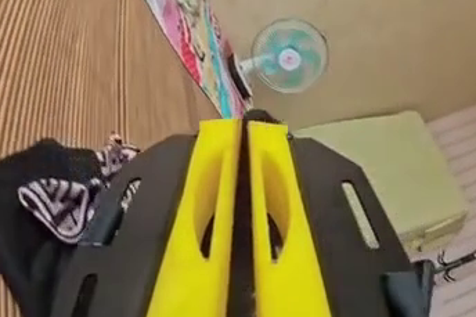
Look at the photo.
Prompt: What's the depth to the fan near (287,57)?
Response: Looks like 201.7 centimeters.

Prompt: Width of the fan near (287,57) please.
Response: My estimate is 38.9 centimeters.

